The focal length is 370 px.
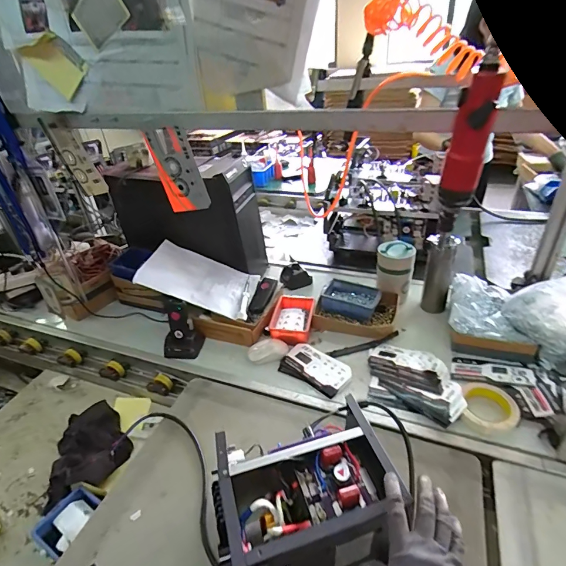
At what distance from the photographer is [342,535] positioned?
1.449ft

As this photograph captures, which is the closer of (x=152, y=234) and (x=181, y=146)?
(x=181, y=146)

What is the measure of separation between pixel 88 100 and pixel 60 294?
540 mm

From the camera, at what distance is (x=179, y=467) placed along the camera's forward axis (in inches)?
25.70

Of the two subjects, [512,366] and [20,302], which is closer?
[512,366]

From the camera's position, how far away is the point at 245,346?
2.945 ft

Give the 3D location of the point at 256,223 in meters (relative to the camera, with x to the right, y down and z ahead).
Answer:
(-0.081, -0.180, 1.105)

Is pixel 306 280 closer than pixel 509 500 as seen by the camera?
No

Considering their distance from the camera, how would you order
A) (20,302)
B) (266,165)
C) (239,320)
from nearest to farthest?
1. (239,320)
2. (20,302)
3. (266,165)

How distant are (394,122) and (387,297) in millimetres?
716

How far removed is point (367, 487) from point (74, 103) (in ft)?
2.396

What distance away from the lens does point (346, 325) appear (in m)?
0.934

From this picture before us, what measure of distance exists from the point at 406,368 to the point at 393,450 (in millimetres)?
187

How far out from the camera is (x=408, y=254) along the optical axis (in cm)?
94.9

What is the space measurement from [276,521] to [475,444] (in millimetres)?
401

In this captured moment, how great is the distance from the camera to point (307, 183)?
1.847 meters

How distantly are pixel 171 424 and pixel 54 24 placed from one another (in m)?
0.694

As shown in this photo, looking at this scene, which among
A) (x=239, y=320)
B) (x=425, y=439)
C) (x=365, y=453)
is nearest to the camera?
(x=365, y=453)

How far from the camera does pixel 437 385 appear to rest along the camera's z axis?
0.743 metres

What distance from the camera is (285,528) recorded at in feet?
1.480

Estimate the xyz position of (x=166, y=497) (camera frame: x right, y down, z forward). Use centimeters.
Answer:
(-19.6, 36.2, 61.6)

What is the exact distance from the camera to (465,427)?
67.5 cm

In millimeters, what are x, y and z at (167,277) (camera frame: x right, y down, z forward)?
(-296, -14, 938)
